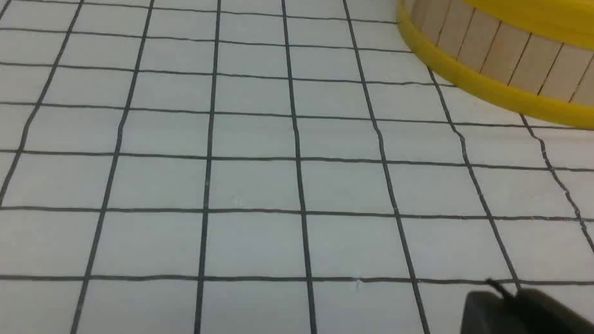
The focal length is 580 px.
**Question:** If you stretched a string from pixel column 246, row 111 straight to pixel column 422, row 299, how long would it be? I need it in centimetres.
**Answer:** 14.9 centimetres

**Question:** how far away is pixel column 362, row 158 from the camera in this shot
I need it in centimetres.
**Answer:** 31.7 centimetres

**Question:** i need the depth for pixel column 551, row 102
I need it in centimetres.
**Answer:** 35.2 centimetres

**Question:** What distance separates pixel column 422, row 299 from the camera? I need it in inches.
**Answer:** 10.0 inches

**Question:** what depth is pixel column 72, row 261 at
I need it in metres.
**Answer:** 0.247 metres

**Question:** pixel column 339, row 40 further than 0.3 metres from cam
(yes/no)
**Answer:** yes

